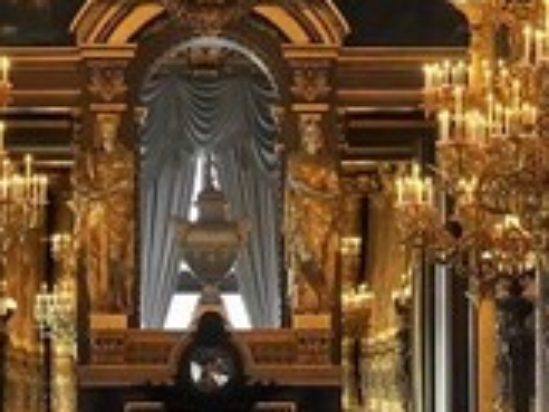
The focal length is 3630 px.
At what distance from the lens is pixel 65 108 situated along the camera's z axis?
168 feet

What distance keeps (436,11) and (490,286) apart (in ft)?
19.0

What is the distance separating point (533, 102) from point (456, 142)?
6007 millimetres

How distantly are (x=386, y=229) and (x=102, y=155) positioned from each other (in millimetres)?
8024

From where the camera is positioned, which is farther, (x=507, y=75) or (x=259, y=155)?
(x=259, y=155)

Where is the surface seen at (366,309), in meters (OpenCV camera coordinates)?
(1.46, 1.65, 57.79)

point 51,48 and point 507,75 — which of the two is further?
point 51,48

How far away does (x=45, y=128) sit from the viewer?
53.1 m

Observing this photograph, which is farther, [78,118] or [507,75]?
[78,118]

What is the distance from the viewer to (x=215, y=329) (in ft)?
166

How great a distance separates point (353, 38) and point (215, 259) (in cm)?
387

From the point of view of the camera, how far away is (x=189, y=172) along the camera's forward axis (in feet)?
177

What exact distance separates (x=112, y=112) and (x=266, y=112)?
3744mm

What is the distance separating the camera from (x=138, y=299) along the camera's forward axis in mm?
51988

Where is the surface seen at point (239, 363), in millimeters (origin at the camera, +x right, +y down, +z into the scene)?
(-493, 2203, 50924)

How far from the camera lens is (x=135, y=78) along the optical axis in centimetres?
5093

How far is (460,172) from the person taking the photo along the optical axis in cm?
3272

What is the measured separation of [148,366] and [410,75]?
5.57m

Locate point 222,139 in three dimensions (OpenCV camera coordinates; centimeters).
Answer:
(-77, -100, 5405)

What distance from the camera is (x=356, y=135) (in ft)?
181

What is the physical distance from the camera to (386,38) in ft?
170
